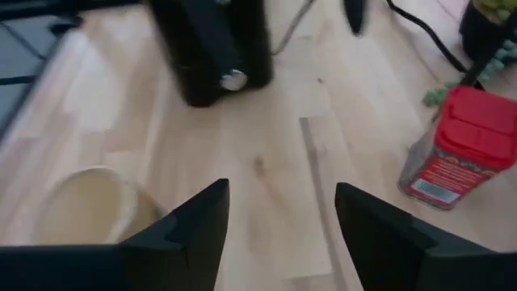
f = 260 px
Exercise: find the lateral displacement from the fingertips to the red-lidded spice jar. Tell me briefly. For the red-lidded spice jar: 12.7 centimetres to the right.
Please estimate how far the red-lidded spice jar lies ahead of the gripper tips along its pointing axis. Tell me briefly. 6.6 centimetres in the pointing direction.
